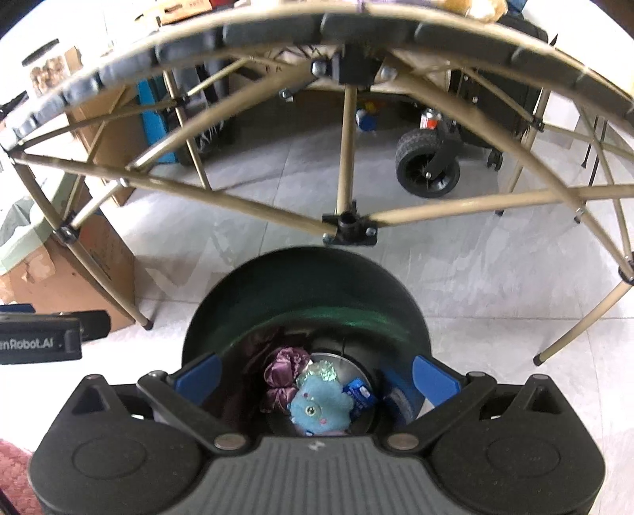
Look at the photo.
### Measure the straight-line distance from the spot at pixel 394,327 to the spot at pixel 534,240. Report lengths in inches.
24.8 in

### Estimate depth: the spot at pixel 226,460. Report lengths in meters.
0.049 m

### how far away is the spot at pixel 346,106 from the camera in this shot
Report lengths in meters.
0.295 m

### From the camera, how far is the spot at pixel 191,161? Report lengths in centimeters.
85.2 cm

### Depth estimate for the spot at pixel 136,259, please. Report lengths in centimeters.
67.4 cm

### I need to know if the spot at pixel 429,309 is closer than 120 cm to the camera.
Yes

